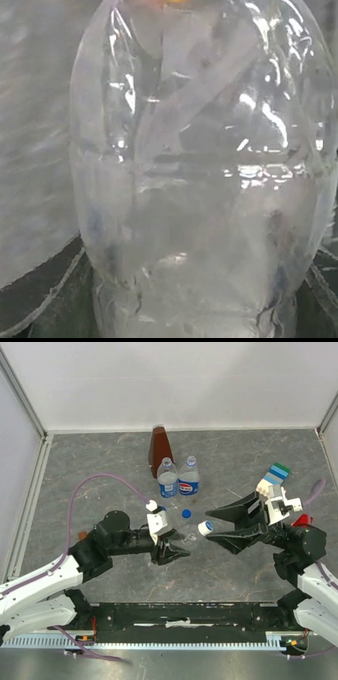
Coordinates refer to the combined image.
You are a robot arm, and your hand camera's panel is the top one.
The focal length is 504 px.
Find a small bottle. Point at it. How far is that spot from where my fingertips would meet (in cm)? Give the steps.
Where the fingertips would meet: at (195, 224), depth: about 14.9 cm
Small bottle: at (207, 148), depth: about 8.4 cm
Ahead = object depth - fingertip depth = 8.4 - 14.9 = -6.5 cm
Right of the fingertips: about 0.3 cm
Down from the fingertips: about -2.1 cm
Total distance = sqrt(ahead^2 + right^2 + down^2) = sqrt((-6.5)^2 + 0.3^2 + (-2.1)^2) = 6.8 cm
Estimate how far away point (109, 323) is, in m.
0.098
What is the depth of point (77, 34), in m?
0.455
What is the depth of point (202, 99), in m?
0.084
